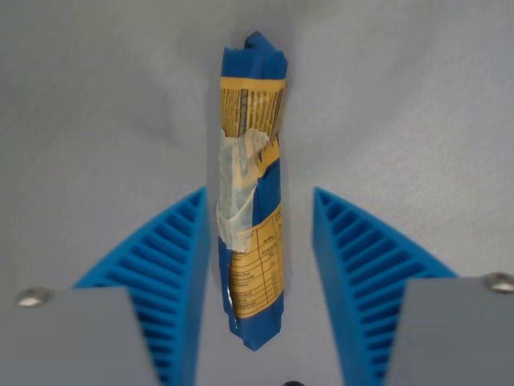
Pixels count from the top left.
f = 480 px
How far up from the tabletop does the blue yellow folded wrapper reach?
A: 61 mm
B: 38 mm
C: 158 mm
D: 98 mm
B
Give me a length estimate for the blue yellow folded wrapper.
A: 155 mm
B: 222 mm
A
